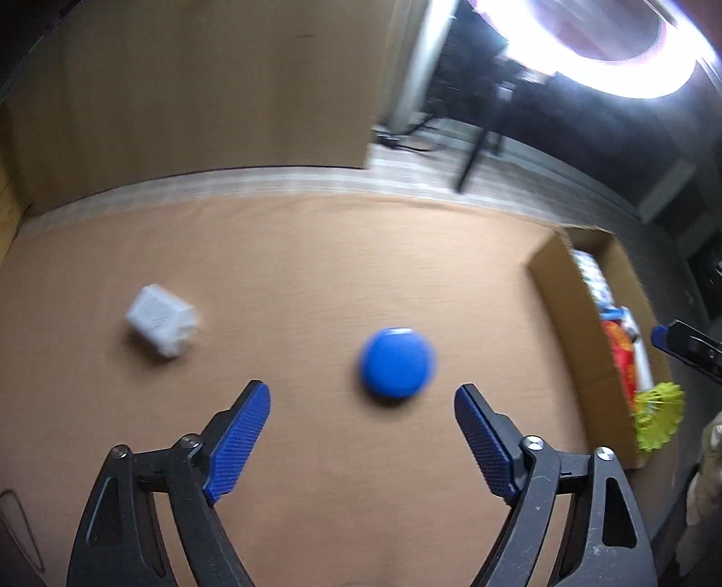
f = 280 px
[request] After the wrist spins the camera half a turn around its viewing axis, where would the white plug-like block @ x=162, y=320 be relative to the blue round disc @ x=396, y=362: right or left?
A) right
B) left
[reply] A)
[request] If this photo were cut into a left photo and a right photo, which one, left or right, would the white plug-like block @ x=162, y=320 mostly fit into?
A) left
B) right
[reply] A)
[request] Which side edge of the image, left or right, would the cardboard box @ x=569, y=311 reach if pushed sideways along the longest route out?
A) left
B) right
[reply] A)
[request] Should the camera pan right to bring the cardboard box @ x=569, y=311 to the centre of the shot?
A) yes
B) no
[reply] A)
